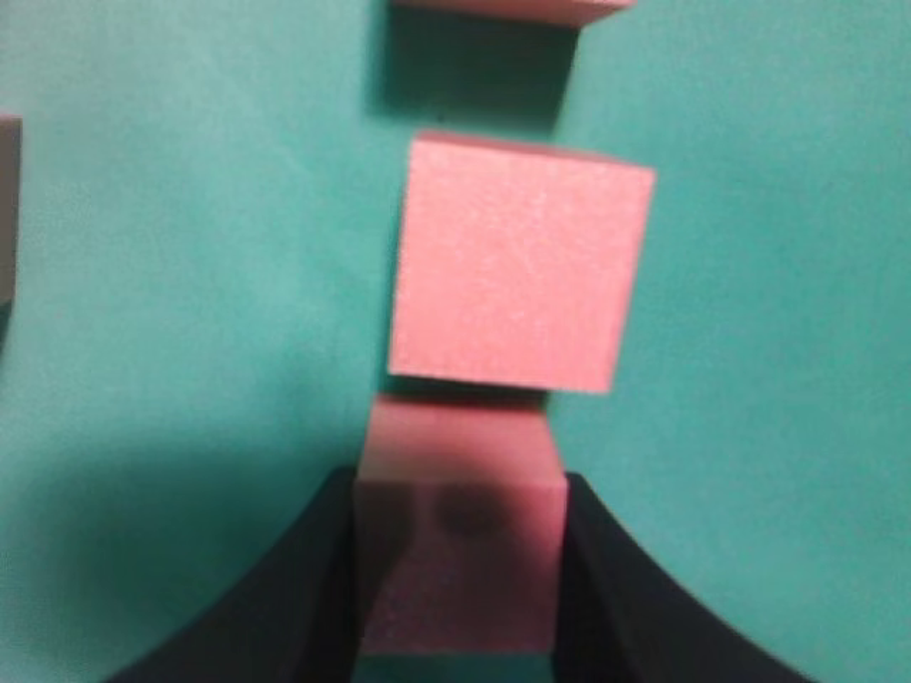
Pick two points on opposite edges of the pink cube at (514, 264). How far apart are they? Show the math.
Real span ≈ 3.1 cm
Opposite edges: (401, 251), (634, 278)
Span in the image = sqrt((634 - 401)^2 + (278 - 251)^2) = 235 px
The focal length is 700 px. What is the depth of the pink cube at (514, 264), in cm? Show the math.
Distance = focal length * real span / span in the image = 700 * 3.1 / 235 = 9.2 cm
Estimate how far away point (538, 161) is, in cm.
8.8
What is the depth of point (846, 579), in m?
0.143
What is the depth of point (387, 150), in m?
0.113
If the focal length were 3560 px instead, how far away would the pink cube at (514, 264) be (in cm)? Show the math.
Distance = focal length * real span / span in the image = 3560 * 3.1 / 235 = 47.0 cm
